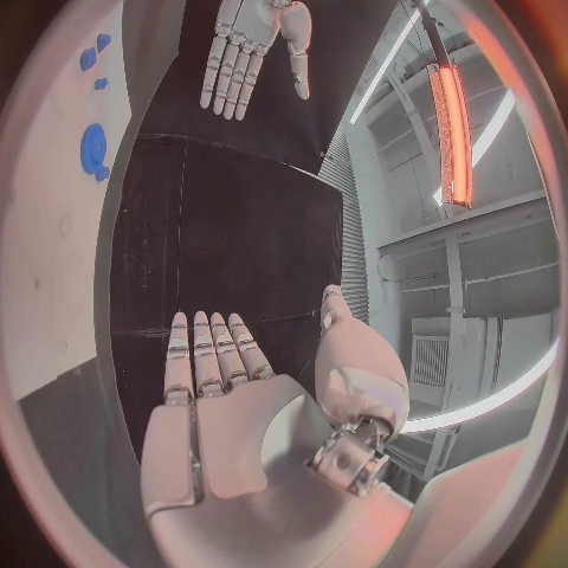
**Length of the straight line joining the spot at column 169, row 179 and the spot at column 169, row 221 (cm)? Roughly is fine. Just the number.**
18

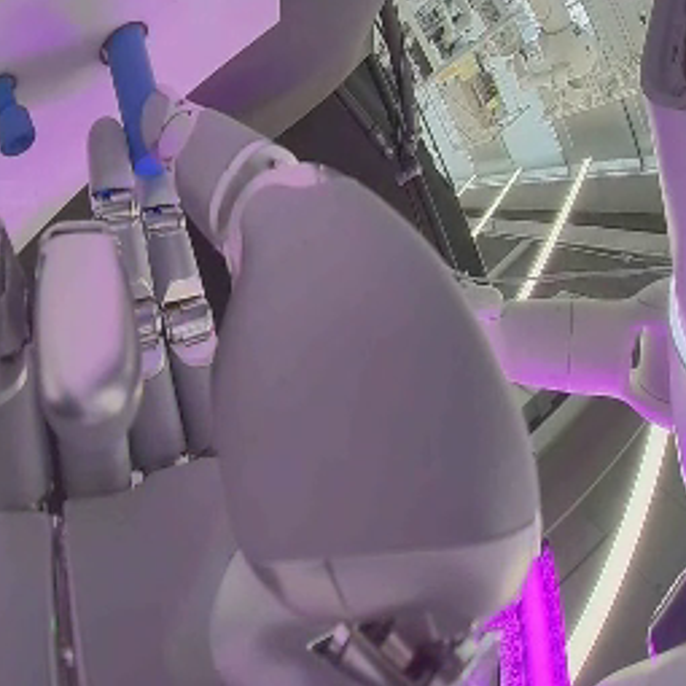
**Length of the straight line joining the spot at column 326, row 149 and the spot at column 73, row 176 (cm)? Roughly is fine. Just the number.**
52

